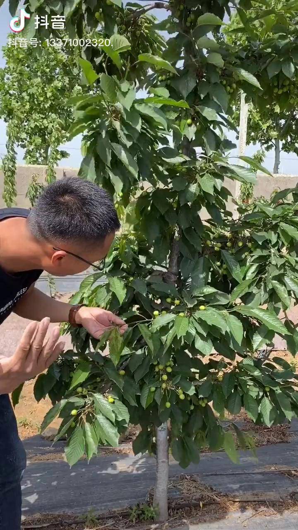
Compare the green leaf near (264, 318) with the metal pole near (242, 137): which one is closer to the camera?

the green leaf

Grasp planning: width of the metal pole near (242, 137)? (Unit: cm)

around 4.8 centimeters

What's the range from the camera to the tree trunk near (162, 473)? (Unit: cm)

around 169.3 centimeters

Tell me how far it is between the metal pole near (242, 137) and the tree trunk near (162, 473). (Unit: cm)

around 354.6 centimeters

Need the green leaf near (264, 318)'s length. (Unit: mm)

around 130 millimeters

